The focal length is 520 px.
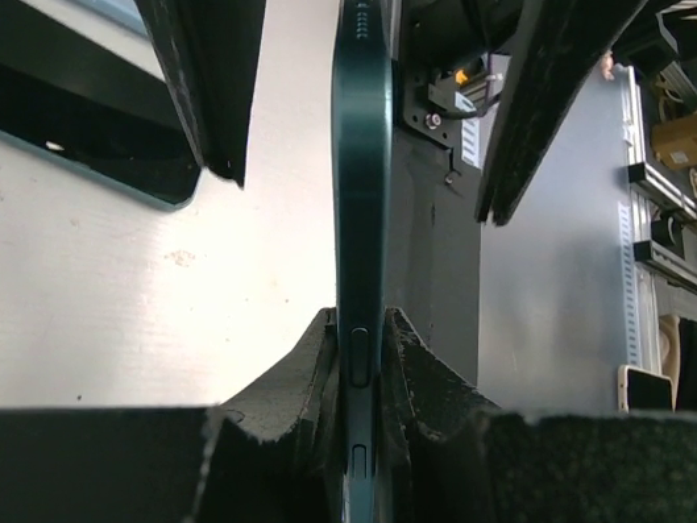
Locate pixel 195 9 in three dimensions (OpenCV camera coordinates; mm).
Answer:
(-28, -46, 94)

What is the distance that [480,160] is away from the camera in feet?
1.69

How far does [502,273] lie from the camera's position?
0.51 metres

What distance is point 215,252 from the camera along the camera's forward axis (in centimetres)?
31.4

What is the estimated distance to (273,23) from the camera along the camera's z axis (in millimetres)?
371

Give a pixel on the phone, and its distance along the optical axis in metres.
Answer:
(362,132), 0.071 metres

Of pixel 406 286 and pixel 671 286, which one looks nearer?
pixel 406 286

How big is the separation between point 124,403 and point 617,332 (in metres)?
0.61

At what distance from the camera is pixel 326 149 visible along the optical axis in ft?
1.26

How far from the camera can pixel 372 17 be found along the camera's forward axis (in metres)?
0.08

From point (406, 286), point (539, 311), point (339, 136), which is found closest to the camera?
point (339, 136)

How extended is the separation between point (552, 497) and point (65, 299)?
27.4 centimetres

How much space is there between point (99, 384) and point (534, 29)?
0.26 metres

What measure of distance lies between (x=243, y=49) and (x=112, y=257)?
19.2 centimetres

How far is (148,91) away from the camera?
294mm

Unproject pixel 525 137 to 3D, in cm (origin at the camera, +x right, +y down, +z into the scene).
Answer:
(3.3, -2.3, 9.5)

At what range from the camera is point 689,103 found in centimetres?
329.2

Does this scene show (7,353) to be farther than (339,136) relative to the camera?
Yes
